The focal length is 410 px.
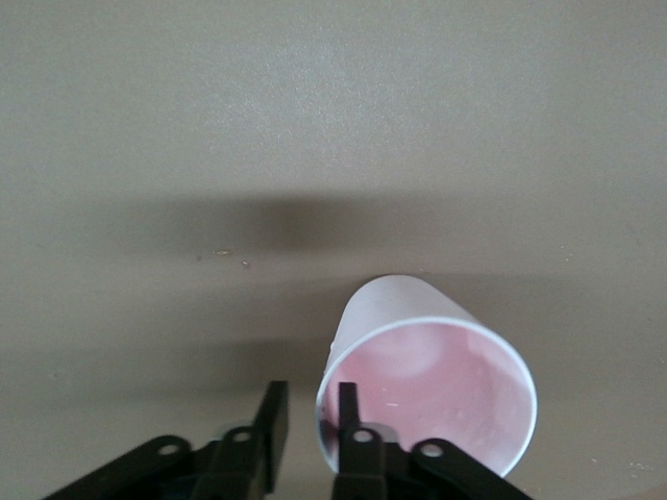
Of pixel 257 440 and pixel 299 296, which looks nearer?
pixel 257 440

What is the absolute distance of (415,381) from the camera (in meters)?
0.200

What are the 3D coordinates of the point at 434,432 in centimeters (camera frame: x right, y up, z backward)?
(4.1, -7.5, -17.0)

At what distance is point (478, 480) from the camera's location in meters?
0.097

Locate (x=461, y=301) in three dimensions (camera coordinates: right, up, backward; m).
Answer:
(0.067, -0.025, -0.217)

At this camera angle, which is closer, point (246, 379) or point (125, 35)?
point (125, 35)

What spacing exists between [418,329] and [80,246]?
0.174m

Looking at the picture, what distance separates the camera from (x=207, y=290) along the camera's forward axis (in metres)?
0.207

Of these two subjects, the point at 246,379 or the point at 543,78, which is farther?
the point at 246,379

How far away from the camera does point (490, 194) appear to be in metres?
0.204

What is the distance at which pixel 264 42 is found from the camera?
0.182 m

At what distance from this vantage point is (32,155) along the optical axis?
187 millimetres

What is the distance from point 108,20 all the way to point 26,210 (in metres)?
0.097

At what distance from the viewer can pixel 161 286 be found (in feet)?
0.673

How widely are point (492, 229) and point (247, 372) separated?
0.494 ft

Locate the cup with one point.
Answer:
[417, 344]

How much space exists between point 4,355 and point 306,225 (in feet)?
0.564

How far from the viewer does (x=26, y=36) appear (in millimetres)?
176
